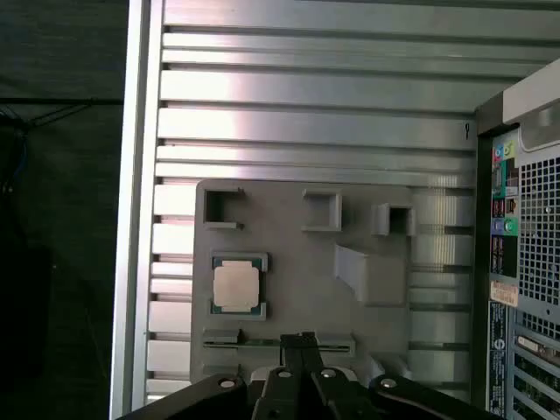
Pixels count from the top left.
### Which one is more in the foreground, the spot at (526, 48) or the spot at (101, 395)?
the spot at (526, 48)

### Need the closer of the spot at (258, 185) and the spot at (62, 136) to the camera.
the spot at (258, 185)

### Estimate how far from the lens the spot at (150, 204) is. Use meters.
0.356 m

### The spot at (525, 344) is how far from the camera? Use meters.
0.302 m

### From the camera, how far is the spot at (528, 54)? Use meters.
0.358 m

